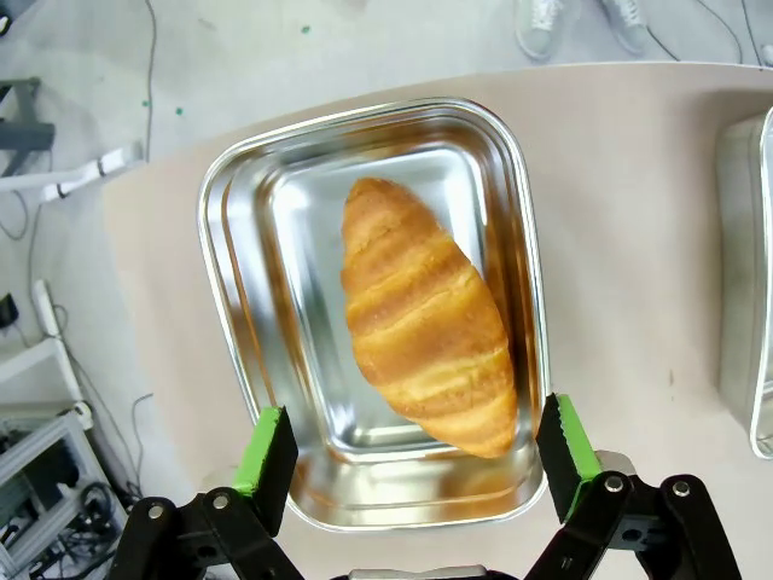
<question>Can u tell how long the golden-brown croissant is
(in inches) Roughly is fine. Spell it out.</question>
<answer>Five inches.</answer>
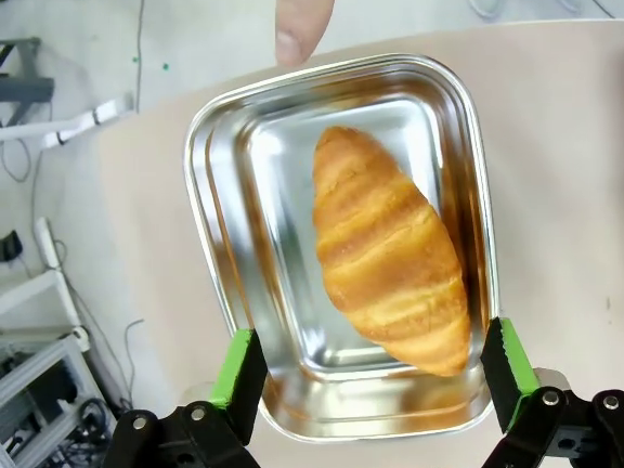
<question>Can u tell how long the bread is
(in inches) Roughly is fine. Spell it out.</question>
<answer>Four inches.</answer>
